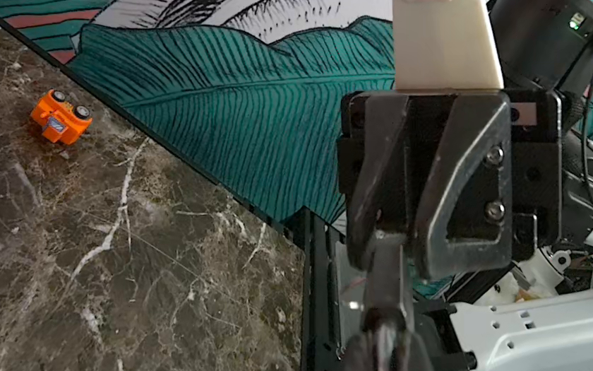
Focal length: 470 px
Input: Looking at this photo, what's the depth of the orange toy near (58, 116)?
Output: Somewhere near 46.3 centimetres.
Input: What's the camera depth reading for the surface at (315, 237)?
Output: Close to 69.0 centimetres.
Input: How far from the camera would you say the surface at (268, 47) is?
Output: I'd say 60.5 centimetres.
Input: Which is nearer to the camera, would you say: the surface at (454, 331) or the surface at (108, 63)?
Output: the surface at (454, 331)
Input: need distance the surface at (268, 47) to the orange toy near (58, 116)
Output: That's roughly 24.6 centimetres.
